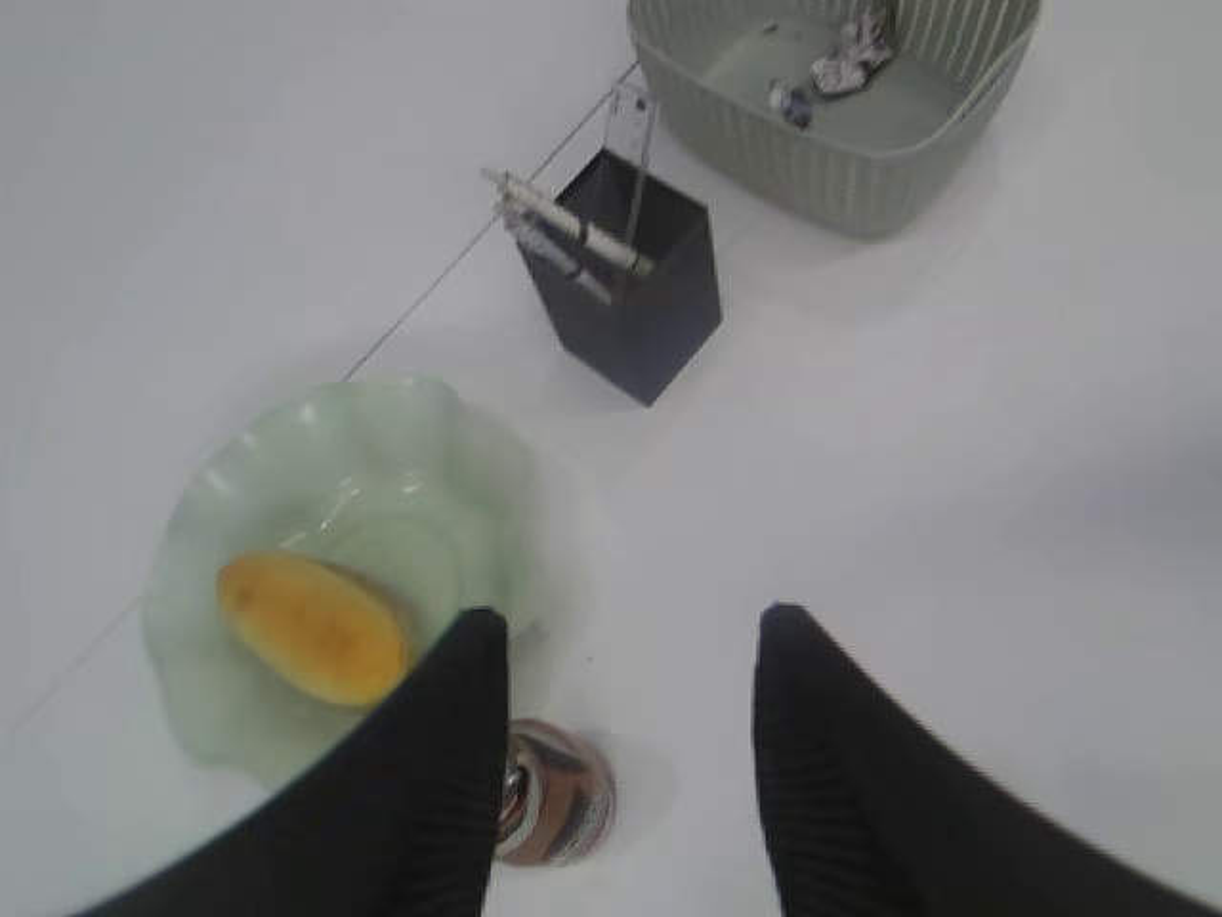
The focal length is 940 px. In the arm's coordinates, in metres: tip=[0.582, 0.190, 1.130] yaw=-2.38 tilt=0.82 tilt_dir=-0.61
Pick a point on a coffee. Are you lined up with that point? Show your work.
Coffee: pixel (556, 812)
Going straight down, the gripper lands at: (771, 814)
Error right in the picture ~ -0.079 m
Error up in the picture ~ -0.005 m
Picture right, in the arm's axes = (cos(yaw), sin(yaw)) = (cos(-2.38), sin(-2.38)) = (-0.724, -0.690)
Picture up, in the arm's axes = (-sin(yaw), cos(yaw)) = (0.690, -0.724)
Move = error right * picture right + error up * picture up = -0.079 * (-0.724, -0.690) + (-0.005) * (0.690, -0.724) = (0.054, 0.058) m
Goal = tip + move = (0.582, 0.190) + (0.054, 0.058) = (0.636, 0.248) m
Length of the move = sqrt(0.054**2 + 0.058**2) = 0.079 m
Lined up (within 0.02 m)? 0.079 >= 0.02, so no
